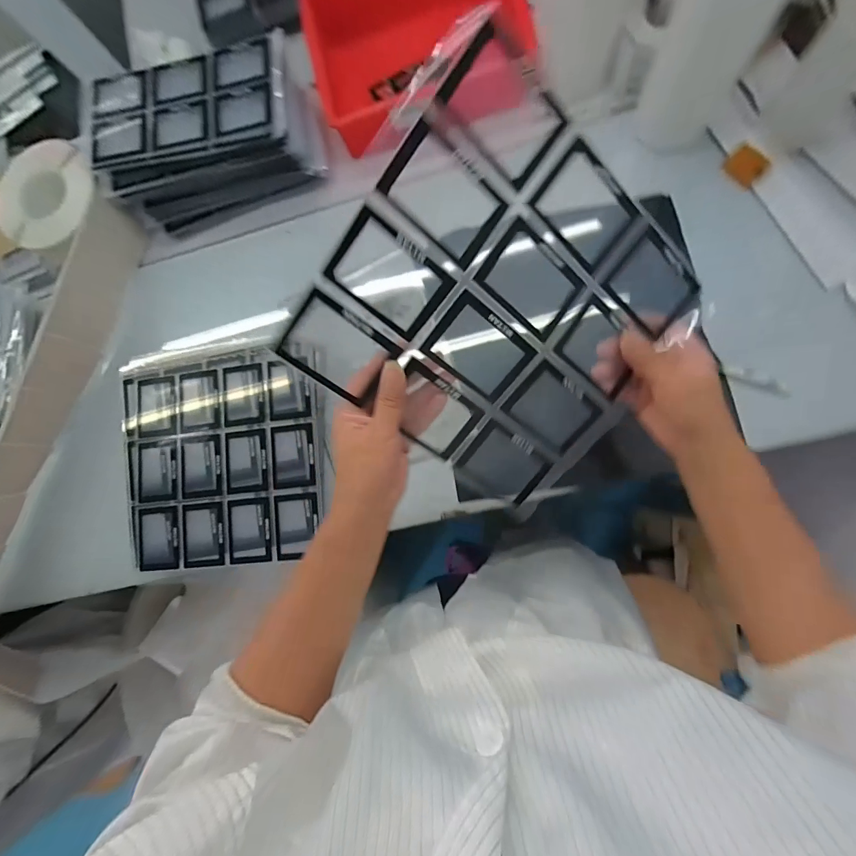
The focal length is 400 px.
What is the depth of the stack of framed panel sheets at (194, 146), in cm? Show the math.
Endpoints: (92, 168), (314, 107)
Physical size: about 33.3 cm
Size in pixels = sqrt((314 - 92)^2 + (168 - 107)^2) = 230 px
Depth = focal length * physical size / size in pixels = 400 * 33.3 / 230 = 57.9 cm
